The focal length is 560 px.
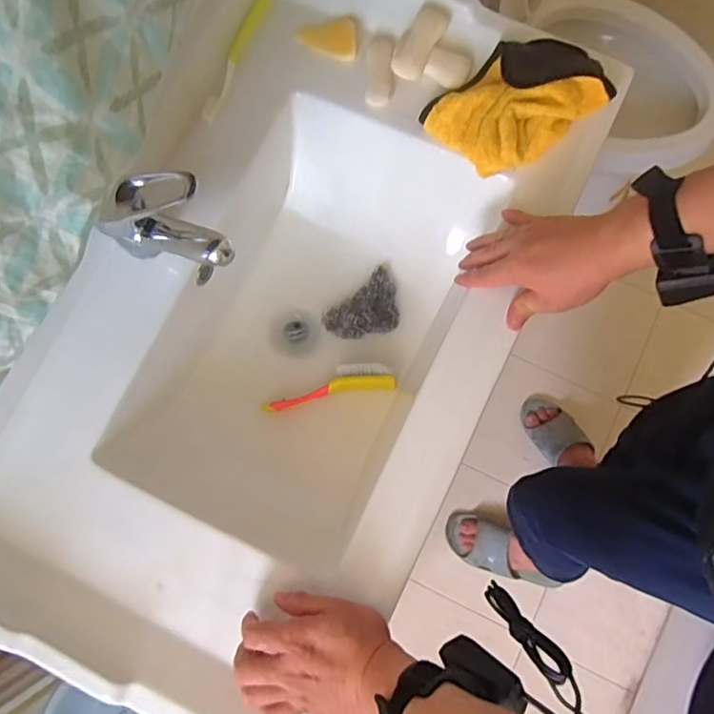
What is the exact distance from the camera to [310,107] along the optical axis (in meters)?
0.662

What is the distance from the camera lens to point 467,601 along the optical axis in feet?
4.314

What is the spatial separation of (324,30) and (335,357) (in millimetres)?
389

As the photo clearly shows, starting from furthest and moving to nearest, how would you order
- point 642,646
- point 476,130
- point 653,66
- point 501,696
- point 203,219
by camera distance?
point 642,646 > point 653,66 > point 203,219 > point 476,130 > point 501,696

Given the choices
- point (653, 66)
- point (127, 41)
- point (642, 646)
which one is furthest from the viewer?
point (642, 646)

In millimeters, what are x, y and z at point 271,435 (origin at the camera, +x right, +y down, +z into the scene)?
(-106, 96, 684)

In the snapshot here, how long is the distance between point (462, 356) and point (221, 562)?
33.1cm

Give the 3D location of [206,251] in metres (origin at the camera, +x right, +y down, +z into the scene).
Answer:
(-0.143, -0.100, 0.526)

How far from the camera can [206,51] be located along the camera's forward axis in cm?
63.1

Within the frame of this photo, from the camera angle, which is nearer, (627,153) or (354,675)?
(354,675)

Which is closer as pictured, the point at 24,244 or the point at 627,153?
the point at 24,244

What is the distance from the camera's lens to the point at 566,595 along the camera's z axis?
130.4 cm

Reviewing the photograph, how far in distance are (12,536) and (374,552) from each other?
1.163ft

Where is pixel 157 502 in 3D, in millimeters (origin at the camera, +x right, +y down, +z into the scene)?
(-206, 151, 575)

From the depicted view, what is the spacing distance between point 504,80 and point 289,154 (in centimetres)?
26.7

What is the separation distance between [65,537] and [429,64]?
636mm

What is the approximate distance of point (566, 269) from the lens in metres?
0.489

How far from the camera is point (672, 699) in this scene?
114.2 centimetres

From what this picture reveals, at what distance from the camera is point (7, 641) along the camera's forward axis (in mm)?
511

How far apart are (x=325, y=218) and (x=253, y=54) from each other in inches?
8.03

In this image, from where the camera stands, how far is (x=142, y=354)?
65.0 cm

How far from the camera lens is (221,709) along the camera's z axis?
518 mm
